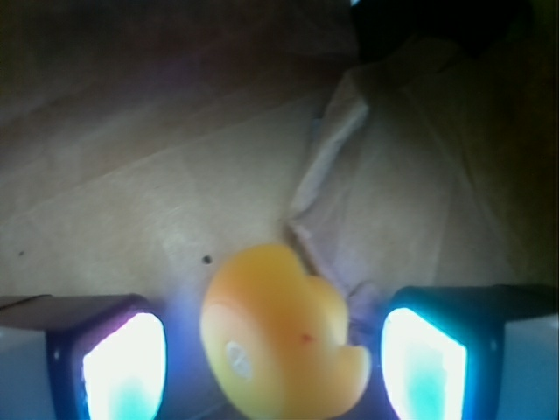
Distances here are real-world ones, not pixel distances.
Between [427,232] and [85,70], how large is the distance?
0.10 m

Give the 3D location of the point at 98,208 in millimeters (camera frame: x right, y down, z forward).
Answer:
(-41, -1, 69)

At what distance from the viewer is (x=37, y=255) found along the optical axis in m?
0.06

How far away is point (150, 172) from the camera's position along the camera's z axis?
7.2cm

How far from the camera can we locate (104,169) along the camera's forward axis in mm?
70

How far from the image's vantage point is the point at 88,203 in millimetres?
69

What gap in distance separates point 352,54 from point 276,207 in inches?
2.01

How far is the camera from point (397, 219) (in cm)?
7.7

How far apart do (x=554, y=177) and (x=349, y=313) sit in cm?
7.0

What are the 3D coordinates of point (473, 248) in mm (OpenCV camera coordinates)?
(59, 10, 78)

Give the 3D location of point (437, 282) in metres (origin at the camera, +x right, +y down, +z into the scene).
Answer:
(0.046, 0.018, 0.075)

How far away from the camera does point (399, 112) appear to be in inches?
3.18

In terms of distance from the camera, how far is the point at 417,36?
7.3 cm

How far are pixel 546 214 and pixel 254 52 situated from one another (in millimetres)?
95

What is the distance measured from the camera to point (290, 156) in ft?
0.26

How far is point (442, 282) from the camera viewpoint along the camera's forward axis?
0.247 ft

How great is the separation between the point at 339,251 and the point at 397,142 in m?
0.04

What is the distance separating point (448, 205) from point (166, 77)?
8.3 centimetres
